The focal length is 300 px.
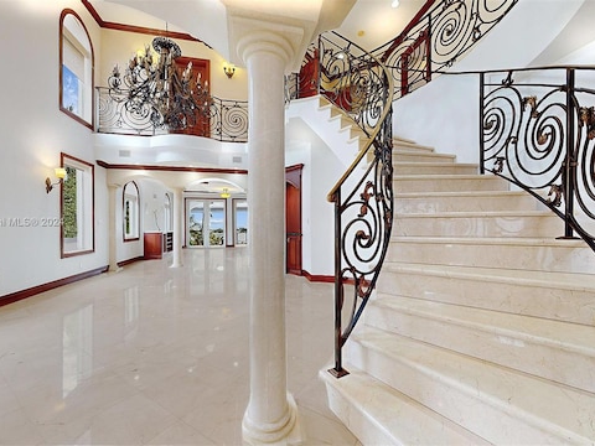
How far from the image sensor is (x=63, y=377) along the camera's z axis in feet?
7.15

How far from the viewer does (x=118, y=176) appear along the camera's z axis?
709 centimetres

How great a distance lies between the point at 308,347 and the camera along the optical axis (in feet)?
8.84

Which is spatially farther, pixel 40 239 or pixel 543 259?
pixel 40 239

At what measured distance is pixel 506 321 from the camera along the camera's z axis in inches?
59.3

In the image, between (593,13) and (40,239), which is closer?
(593,13)

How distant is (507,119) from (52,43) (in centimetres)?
707

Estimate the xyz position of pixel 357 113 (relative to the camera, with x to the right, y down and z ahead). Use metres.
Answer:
(0.91, -1.65, 4.46)

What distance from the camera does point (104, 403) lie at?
188 cm

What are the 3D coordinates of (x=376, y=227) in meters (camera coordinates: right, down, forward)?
(0.50, 0.03, 1.87)

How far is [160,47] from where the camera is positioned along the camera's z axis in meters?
4.98

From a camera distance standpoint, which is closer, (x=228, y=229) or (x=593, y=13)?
(x=593, y=13)

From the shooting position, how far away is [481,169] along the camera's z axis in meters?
2.89

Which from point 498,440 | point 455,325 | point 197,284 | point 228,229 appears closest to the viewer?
point 498,440

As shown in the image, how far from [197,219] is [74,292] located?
10170mm

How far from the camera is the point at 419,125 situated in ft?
14.2

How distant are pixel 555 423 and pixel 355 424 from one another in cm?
86

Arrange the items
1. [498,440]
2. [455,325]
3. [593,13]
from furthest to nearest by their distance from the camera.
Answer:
[593,13]
[455,325]
[498,440]

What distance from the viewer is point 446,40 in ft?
15.1

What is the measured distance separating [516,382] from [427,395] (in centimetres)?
38

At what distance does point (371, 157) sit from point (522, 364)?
2.47 meters

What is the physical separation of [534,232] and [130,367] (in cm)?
318

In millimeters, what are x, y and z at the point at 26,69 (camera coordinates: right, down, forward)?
(-4095, -2322, 4585)
